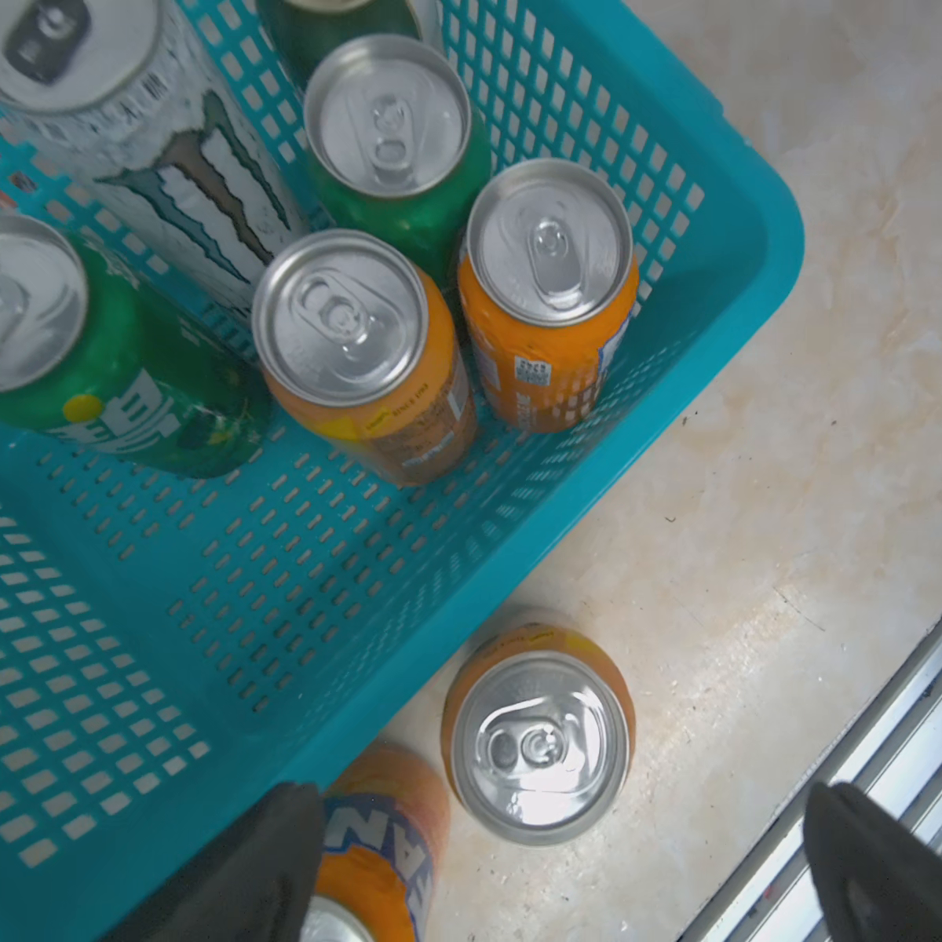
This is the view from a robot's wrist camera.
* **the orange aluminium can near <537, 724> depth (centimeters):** 15.7
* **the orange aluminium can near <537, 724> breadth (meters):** 0.058
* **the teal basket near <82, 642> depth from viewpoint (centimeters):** 23.3
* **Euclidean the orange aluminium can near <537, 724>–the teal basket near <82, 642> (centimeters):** 21.6
